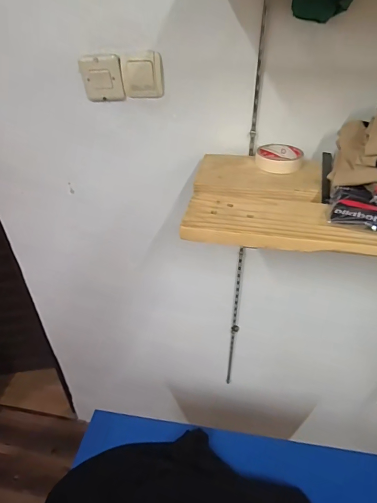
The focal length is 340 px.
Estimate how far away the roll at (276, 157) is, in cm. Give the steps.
Edge pixels: (255, 157), (303, 160)
Physical size ≈ 9.1 cm
Size in pixels = √((303 − 255)² + (160 − 157)²) = 48 px
Distance = focal length × physical size / size in pixels = 340 × 9.1 / 48 = 64.5 cm
